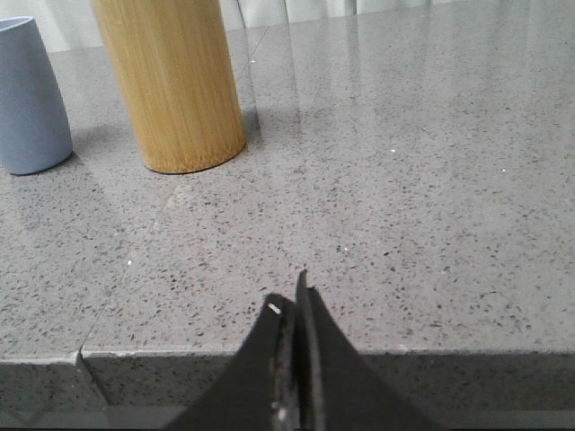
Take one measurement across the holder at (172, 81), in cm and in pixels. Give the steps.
True size ~ 7.7 cm
Edge pixels: (120, 90), (232, 68)
Size in the image = sqrt((232 - 120)**2 + (90 - 68)**2) = 114 px
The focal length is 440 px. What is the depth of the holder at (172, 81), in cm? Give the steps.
Depth = focal length * true size / size in the image = 440 * 7.7 / 114 = 29.7 cm
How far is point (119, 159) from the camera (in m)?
0.357
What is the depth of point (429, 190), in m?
0.256
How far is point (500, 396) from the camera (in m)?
0.173
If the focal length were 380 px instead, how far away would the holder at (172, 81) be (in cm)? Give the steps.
Depth = focal length * true size / size in the image = 380 * 7.7 / 114 = 25.7 cm
